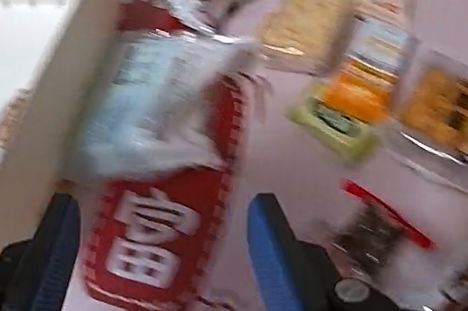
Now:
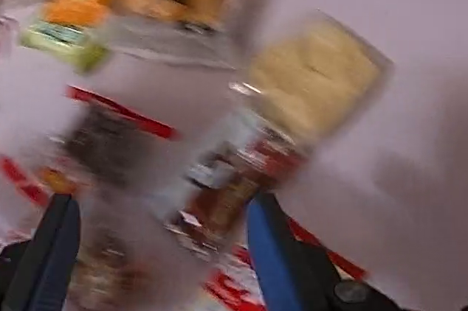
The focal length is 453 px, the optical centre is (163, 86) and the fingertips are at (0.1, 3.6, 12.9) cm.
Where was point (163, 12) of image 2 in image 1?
[442, 135]
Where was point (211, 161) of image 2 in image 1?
[459, 279]
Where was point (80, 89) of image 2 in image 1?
[357, 185]
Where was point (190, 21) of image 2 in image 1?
[464, 150]
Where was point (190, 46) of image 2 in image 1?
[452, 170]
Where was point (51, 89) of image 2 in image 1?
[317, 172]
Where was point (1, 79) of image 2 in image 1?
[253, 143]
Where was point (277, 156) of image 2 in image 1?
out of view
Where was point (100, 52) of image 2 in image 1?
[367, 149]
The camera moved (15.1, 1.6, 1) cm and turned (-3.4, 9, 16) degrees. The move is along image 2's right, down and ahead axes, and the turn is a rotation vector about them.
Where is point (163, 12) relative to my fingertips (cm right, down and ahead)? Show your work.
Same point in image 1: (442, 135)
Lens distortion: too large to triangulate
Depth ≈ 28.8 cm
Right of the camera = (x - centre x) * depth / focal length = (163 - 163) * 28.8 / 453 = 0.0 cm
Down from the camera = (y - centre y) * depth / focal length = (12 - 86) * 28.8 / 453 = -4.7 cm
Offset = (right, down, depth) - fingertips = (0.0, -4.7, 28.8) - (0.1, 3.6, 12.9) = (-0.1, -8.3, 15.9) cm
Is that point where the fingertips would close? no
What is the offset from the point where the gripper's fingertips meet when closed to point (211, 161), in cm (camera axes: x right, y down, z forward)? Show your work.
Same point in image 1: (459, 279)
Lens distortion: too large to triangulate
Depth ≈ 25.2 cm
Right of the camera = (x - centre x) * depth / focal length = (211 - 163) * 25.2 / 453 = 2.7 cm
Down from the camera = (y - centre y) * depth / focal length = (161 - 86) * 25.2 / 453 = 4.2 cm
Offset = (right, down, depth) - fingertips = (2.7, 4.2, 25.2) - (0.1, 3.6, 12.9) = (2.6, 0.6, 12.3) cm
Is that point where the fingertips would close? no
